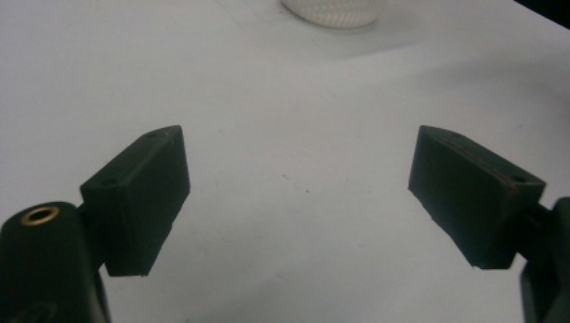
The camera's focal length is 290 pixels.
The depth gap between point 225,237 and the farther point 242,32 is 126 millimetres.
Of point 253,170 and point 237,97, the more remote from the camera is point 237,97.
Comparing point 8,113 with point 219,73, the nearer to the camera is point 8,113.
The depth of point 354,35 is 322 millimetres.
